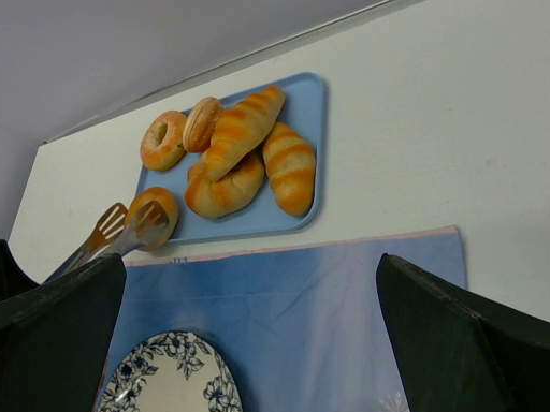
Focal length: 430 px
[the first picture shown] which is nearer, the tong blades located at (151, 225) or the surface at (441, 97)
surface at (441, 97)
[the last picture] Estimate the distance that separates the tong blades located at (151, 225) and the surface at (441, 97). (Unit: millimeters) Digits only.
375
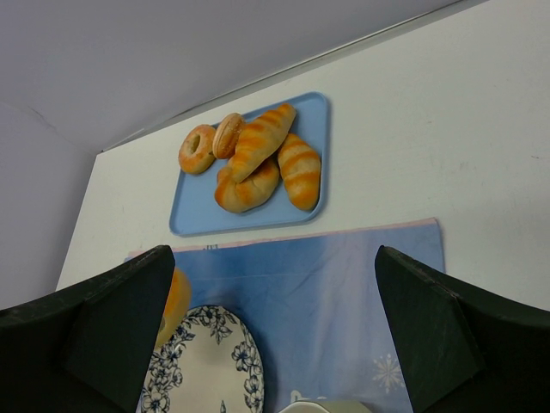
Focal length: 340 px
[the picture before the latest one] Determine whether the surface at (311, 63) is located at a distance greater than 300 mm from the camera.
Yes.
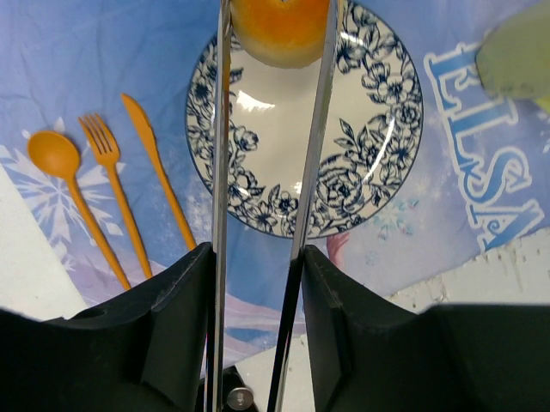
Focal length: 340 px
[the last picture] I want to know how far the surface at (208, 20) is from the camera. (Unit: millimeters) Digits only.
293
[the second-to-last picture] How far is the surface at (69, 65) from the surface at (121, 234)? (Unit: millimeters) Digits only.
355
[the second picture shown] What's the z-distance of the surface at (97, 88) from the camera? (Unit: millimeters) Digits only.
723
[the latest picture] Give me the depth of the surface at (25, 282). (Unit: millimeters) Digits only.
330
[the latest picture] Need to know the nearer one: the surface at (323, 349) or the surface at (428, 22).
surface at (323, 349)
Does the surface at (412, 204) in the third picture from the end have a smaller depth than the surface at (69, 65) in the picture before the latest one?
Yes.
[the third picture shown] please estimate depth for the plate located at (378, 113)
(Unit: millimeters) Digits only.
320
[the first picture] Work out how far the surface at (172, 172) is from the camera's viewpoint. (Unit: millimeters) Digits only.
627
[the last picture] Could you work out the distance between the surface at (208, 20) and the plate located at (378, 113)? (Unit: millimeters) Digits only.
176
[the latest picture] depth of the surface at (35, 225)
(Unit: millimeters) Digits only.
318
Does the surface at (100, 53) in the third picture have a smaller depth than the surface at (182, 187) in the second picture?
Yes.
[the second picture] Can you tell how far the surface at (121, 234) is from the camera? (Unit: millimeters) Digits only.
711
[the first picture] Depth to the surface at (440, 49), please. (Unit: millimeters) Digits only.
481
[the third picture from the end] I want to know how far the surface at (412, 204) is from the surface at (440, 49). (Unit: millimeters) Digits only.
189
